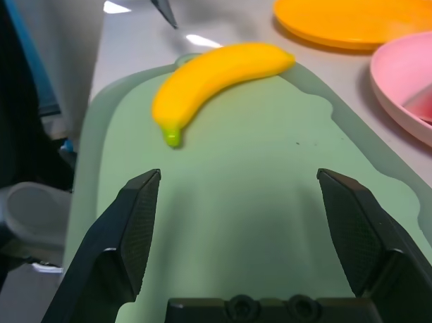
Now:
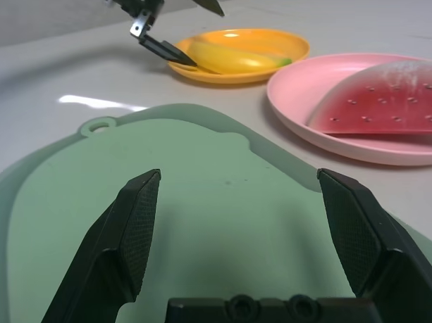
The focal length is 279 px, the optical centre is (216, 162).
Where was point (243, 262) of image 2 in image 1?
[288, 215]
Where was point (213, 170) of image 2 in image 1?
[288, 127]
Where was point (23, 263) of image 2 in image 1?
[112, 158]
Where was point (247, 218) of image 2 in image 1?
[306, 179]
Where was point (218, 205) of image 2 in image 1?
[282, 160]
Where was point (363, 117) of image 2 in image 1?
out of view
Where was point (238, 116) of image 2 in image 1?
[330, 81]
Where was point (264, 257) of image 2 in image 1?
[310, 217]
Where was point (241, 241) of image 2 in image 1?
[292, 197]
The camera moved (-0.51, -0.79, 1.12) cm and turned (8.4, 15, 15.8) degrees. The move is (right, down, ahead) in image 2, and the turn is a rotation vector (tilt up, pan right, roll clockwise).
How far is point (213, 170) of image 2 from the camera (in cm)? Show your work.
Same point in image 1: (288, 127)
Lens distortion: small
Without the rotation = (288, 127) rotated by (-8.4, -15, -15.8) degrees = (208, 161)
Shift in y = 161 − 170 = -9 px, too small to triangulate
Depth ≈ 21.9 cm
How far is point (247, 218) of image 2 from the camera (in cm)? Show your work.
Same point in image 1: (306, 179)
Lens distortion: small
Without the rotation = (306, 179) rotated by (-8.4, -15, -15.8) degrees = (238, 204)
Shift in y = 204 − 218 = -14 px
Pixels from centre = 204 − 162 = 42 px
Depth = (focal length × move down − pixels from centre × move ahead) ÷ shift = (279 × (-0.79) − 42 × 1.12) ÷ (-14) = (-220.41 − 47.04) ÷ (-14) = -267.45 ÷ (-14) = 19.1 cm
